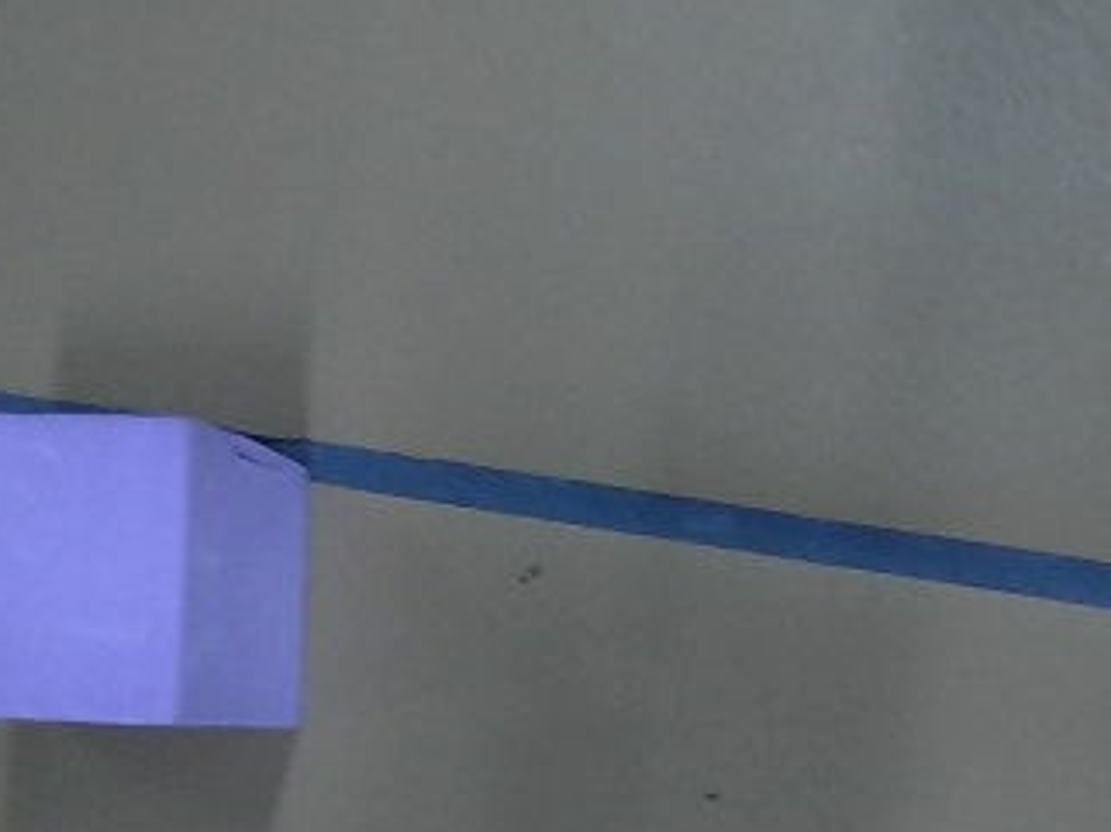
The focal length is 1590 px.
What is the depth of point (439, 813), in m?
0.360
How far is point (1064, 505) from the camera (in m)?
0.351
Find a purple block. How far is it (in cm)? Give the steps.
Position in the image: (101, 567)
Endpoints: (93, 719), (102, 415)
Size in the image = √((102 - 93)² + (719 - 415)²) = 304 px
Physical size ≈ 5.9 cm
Distance = focal length · physical size / size in the image = 1590 · 5.9 / 304 = 30.9 cm
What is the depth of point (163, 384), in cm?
37.1
